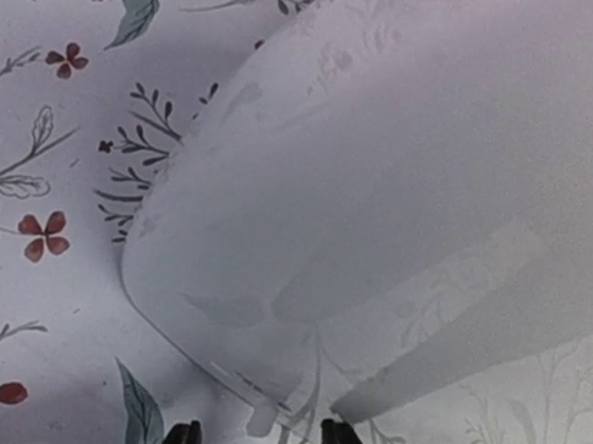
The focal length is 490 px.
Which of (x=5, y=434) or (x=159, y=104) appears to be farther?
(x=159, y=104)

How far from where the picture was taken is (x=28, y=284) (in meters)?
0.112

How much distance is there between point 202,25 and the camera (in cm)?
15.2

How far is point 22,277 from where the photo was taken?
112 millimetres

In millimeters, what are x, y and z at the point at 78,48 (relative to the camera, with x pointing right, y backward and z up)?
(-66, -134, 53)

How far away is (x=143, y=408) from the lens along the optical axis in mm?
114

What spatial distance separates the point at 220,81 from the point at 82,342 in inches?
3.46

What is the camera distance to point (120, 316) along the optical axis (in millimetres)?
119

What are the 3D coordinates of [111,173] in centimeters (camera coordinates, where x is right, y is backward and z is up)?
(-5.1, -12.8, 1.3)

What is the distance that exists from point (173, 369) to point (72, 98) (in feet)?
0.268

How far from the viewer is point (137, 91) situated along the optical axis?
137mm

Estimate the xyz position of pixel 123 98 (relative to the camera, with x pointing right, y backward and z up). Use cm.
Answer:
(-5.1, -13.5, 3.6)

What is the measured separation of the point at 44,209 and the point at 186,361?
5.5 cm

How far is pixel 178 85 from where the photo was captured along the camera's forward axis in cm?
14.3

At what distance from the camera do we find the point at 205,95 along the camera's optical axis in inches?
5.72

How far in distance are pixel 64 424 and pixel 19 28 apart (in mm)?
117

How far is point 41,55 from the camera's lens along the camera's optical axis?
0.422 feet

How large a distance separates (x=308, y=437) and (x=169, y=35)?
0.422 ft

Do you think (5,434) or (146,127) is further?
(146,127)

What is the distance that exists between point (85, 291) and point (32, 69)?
69mm
